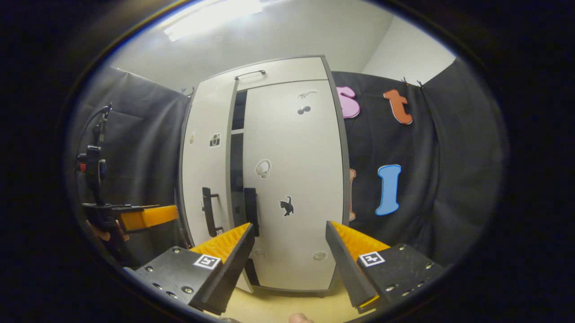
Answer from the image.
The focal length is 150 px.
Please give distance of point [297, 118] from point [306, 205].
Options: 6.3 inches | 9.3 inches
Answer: 9.3 inches
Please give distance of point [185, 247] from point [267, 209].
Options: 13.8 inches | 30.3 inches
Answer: 30.3 inches
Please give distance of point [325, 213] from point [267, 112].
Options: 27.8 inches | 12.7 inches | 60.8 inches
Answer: 12.7 inches
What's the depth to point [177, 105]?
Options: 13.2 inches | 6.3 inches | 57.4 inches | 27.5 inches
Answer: 27.5 inches
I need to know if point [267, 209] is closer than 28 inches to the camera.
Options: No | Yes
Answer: Yes
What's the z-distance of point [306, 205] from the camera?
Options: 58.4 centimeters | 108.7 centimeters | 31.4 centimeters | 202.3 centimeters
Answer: 31.4 centimeters
